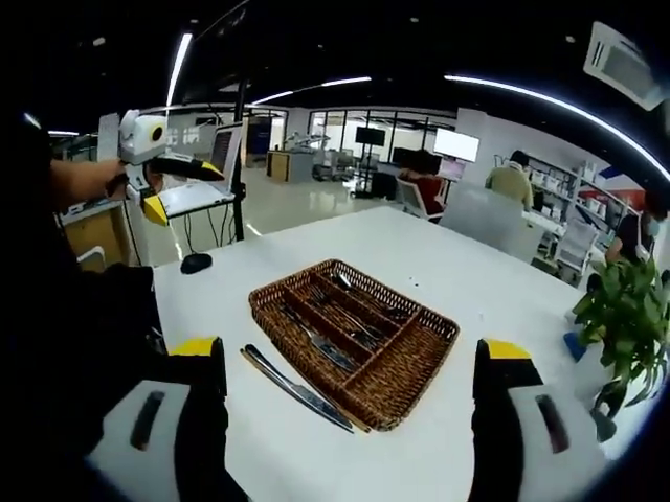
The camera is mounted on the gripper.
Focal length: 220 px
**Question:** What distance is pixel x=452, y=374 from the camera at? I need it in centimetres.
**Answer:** 32.9 centimetres

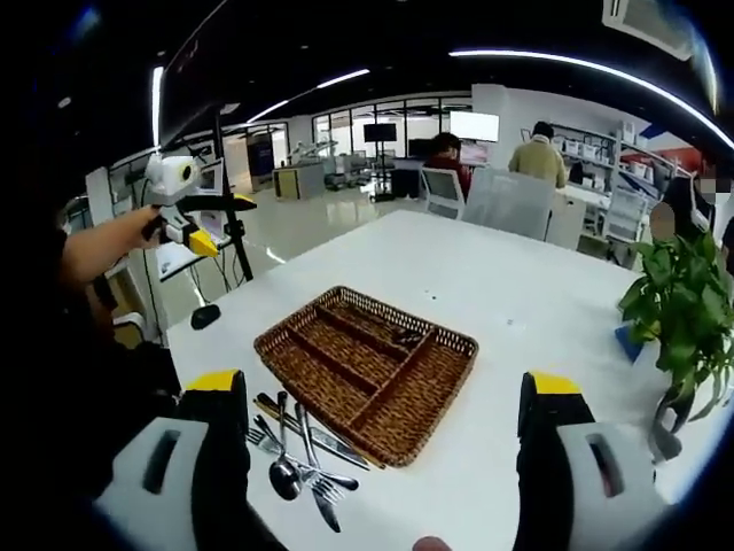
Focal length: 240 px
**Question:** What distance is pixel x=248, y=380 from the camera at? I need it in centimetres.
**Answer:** 38.5 centimetres

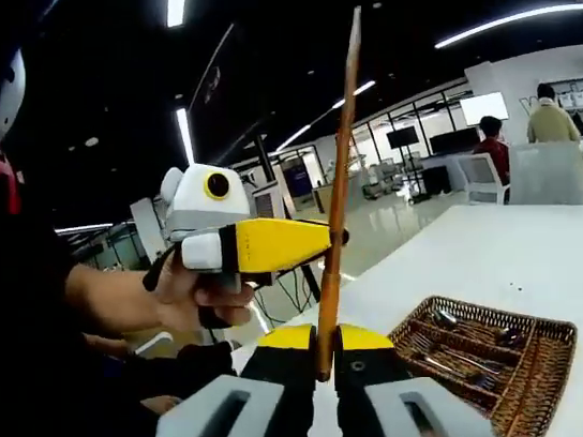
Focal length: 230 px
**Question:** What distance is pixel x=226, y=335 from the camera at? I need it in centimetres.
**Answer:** 209.5 centimetres

